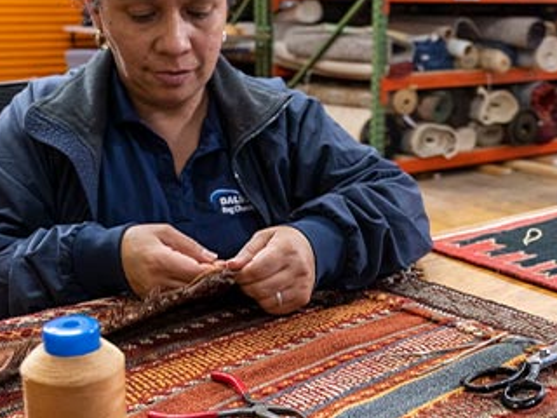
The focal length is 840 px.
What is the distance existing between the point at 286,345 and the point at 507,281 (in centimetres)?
48

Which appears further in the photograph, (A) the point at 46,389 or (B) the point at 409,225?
(B) the point at 409,225

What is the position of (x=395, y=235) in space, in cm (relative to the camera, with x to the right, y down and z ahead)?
(19, 4, 135)

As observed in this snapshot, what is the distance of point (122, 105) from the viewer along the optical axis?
1374mm

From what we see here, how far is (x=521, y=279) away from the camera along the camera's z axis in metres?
1.39

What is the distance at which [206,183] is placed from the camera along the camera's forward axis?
142cm

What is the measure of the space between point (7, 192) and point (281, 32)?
4.05m

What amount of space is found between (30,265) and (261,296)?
33 cm

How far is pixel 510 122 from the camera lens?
17.4ft

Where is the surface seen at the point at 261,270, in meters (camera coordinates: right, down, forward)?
(-0.02, 0.09, 1.15)

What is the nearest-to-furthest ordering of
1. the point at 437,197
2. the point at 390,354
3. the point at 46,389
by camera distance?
1. the point at 46,389
2. the point at 390,354
3. the point at 437,197

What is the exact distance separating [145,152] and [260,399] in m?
0.59

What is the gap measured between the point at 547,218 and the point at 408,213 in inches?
19.9

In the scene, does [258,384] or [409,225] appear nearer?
[258,384]

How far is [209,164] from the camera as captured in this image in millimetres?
1427

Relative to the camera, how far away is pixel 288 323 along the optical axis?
3.87 feet

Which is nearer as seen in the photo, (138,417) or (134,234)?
(138,417)

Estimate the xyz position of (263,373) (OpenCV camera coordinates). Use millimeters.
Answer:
(-18, 199, 1001)

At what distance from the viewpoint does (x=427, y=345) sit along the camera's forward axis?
3.58 ft

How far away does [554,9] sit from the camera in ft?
18.6

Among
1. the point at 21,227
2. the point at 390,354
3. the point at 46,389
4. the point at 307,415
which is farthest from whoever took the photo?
the point at 21,227

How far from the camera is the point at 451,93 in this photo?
16.9 ft

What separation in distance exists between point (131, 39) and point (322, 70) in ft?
12.3
